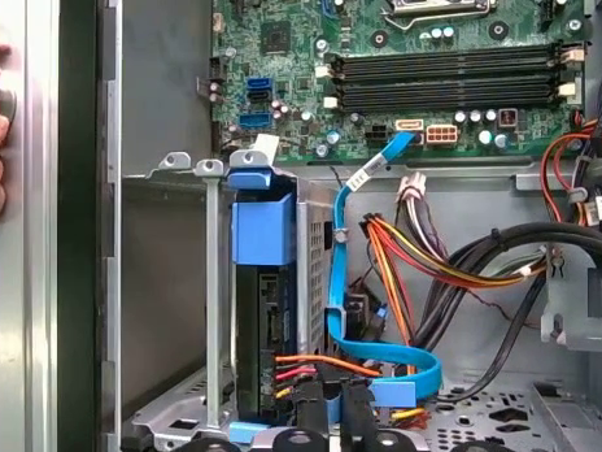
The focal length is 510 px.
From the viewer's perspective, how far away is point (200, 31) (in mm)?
360

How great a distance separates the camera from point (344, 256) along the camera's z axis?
29.4cm

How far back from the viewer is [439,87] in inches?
12.98

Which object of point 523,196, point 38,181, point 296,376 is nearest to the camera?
point 296,376

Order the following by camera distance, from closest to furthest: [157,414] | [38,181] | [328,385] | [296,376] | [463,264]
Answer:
1. [328,385]
2. [296,376]
3. [157,414]
4. [463,264]
5. [38,181]

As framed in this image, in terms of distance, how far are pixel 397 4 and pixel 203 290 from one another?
237mm

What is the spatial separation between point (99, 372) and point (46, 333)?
243mm

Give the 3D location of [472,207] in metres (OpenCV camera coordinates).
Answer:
(0.114, -0.013, 0.343)

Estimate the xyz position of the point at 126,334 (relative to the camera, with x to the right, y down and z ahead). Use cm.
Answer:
(-8.9, 5.5, 26.0)

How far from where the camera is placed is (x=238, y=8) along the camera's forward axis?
36.3 cm

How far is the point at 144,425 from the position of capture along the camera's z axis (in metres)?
0.232

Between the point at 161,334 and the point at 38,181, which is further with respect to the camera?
the point at 38,181

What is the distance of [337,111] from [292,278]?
0.534 ft

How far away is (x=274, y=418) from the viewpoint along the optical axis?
0.708 feet

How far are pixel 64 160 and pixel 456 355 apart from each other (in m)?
0.270

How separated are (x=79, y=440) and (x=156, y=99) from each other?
7.31 inches

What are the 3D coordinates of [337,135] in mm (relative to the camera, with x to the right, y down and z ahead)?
(25, -61, 344)

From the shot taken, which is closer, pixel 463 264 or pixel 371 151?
pixel 463 264

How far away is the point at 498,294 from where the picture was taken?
13.44 inches

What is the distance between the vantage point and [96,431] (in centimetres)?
21.9

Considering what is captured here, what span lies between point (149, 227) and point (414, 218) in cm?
16.2

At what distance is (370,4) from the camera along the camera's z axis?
1.134 ft

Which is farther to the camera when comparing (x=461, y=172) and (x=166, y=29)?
(x=461, y=172)
